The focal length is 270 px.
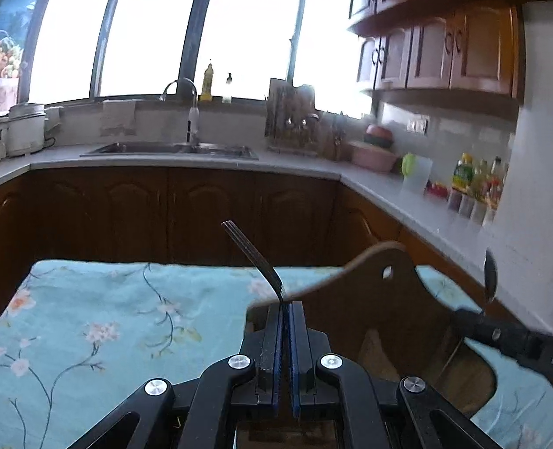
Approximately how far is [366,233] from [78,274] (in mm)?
838

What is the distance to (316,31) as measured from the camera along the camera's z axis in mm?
1482

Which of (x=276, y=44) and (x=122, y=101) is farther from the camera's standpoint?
(x=276, y=44)

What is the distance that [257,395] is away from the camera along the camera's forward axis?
6.4 centimetres

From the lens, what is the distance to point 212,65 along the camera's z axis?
4.357 ft

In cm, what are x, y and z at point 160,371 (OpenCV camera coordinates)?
(-11.7, 14.4, 22.2)

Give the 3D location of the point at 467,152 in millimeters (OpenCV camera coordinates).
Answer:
(873, -349, 986)

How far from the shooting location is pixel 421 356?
14.5 centimetres

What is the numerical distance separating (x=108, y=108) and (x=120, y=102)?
3.33 inches

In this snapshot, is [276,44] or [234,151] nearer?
[234,151]

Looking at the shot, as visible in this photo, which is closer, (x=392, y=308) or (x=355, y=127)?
(x=392, y=308)

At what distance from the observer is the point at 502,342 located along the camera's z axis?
3.84 inches

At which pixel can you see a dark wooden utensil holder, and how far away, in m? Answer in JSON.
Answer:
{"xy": [365, 304], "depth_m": 0.136}

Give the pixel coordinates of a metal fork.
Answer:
(254,256)

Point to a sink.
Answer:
[173,149]

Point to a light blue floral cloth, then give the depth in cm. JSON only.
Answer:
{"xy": [90, 330], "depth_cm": 24.2}

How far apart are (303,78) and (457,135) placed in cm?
103.4

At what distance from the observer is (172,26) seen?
1.307 metres

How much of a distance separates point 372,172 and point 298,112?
501 millimetres

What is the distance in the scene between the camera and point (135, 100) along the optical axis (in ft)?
4.251

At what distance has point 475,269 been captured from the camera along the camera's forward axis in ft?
1.443
